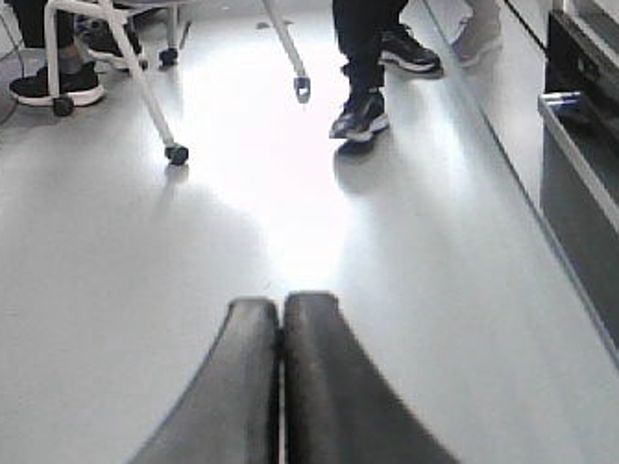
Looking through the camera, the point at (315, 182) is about 6.9 ft away.
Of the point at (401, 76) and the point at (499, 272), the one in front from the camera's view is the point at (499, 272).
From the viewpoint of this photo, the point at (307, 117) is 7.8 ft away.
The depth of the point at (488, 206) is 6.4 ft.
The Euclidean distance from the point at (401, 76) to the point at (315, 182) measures 2.0 ft.
